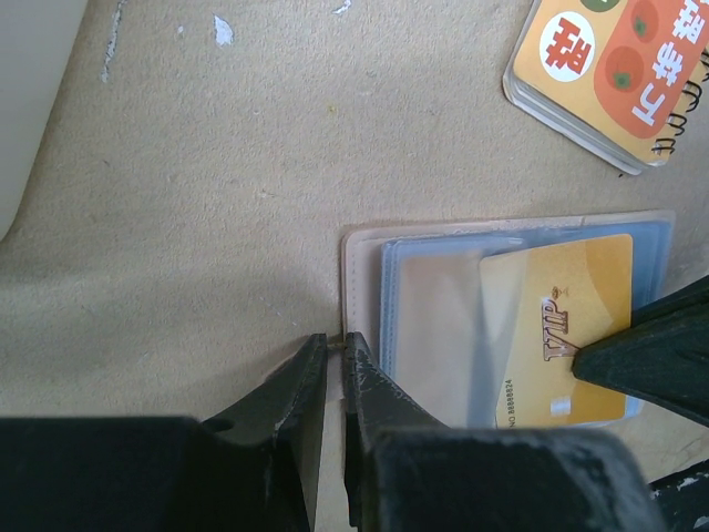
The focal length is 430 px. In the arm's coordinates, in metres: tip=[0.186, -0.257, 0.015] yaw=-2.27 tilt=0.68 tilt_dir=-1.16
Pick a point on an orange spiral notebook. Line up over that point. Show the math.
Orange spiral notebook: at (609, 71)
Spot straight below the gripper: (331, 336)
Gap right in the image ≈ 0.102 m
Gap up in the image ≈ 0.093 m
Image right, in the arm's axes = (cos(yaw), sin(yaw)) = (cos(-2.27), sin(-2.27)) = (-0.644, -0.765)
Image up, in the arm's axes = (-sin(yaw), cos(yaw)) = (0.765, -0.644)
Move = gap right × image right + gap up × image up = 0.102 × (-0.644, -0.765) + 0.093 × (0.765, -0.644) = (0.005, -0.138) m
New position = tip + move = (0.186, -0.257) + (0.005, -0.138) = (0.191, -0.395) m
Distance to move = √(0.005² + (-0.138)²) = 0.138 m
Already lined up (within 0.02 m)? 0.138 ≥ 0.02, so no
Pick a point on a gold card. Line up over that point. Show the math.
Gold card: at (557, 298)
Spot straight below the gripper: (331, 336)
Gap right in the image ≈ 0.085 m
Gap up in the image ≈ 0.010 m
Image right, in the arm's axes = (cos(yaw), sin(yaw)) = (cos(-2.27), sin(-2.27)) = (-0.644, -0.765)
Image up, in the arm's axes = (-sin(yaw), cos(yaw)) = (0.765, -0.644)
Move = gap right × image right + gap up × image up = 0.085 × (-0.644, -0.765) + 0.010 × (0.765, -0.644) = (-0.047, -0.071) m
New position = tip + move = (0.186, -0.257) + (-0.047, -0.071) = (0.139, -0.328) m
Distance to move = √((-0.047)² + (-0.071)²) = 0.085 m
Already lined up (within 0.02 m)? 0.085 ≥ 0.02, so no
